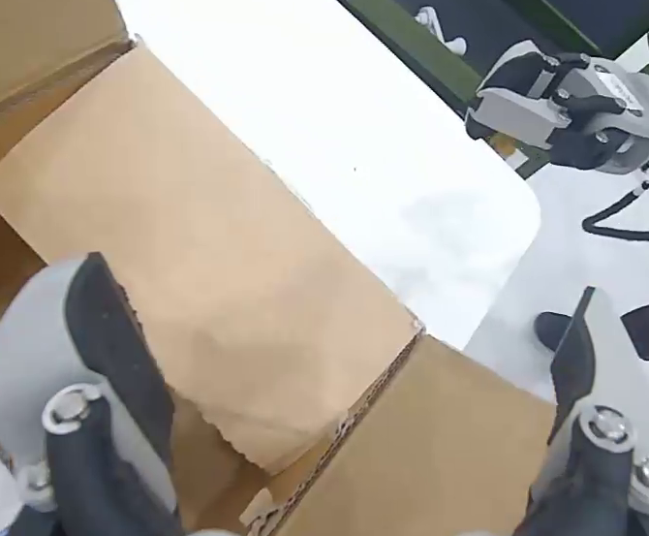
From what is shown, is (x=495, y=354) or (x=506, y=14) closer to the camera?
(x=506, y=14)

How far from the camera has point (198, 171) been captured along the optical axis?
0.859ft

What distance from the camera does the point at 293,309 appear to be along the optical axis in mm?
250

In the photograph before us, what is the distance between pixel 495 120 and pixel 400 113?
278 mm

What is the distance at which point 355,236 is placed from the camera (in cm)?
45.6

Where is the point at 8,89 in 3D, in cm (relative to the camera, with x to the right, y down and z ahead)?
(-15.5, -8.7, 22.7)

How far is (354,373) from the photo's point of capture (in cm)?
24.8

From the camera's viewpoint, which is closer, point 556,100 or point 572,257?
point 556,100

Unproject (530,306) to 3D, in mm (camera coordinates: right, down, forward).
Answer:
(581, 110, 1275)

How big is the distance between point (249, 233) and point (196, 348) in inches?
2.67

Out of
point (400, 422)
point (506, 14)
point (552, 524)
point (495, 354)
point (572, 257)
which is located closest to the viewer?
point (552, 524)

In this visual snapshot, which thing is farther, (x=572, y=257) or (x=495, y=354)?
(x=572, y=257)

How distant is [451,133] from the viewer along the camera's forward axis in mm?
538

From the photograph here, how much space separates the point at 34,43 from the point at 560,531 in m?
0.287

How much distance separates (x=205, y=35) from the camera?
0.475 metres

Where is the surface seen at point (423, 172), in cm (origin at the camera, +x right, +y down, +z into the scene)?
(11.0, -10.6, 50.7)

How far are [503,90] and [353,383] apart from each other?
0.183 metres

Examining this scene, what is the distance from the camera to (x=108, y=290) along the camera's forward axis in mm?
109

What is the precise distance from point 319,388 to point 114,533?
18.5cm

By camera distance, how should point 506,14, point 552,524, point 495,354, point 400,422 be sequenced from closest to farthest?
point 552,524, point 400,422, point 506,14, point 495,354

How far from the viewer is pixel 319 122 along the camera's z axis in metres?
0.486

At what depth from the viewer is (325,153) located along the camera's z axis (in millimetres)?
476

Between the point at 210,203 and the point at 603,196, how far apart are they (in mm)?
1635
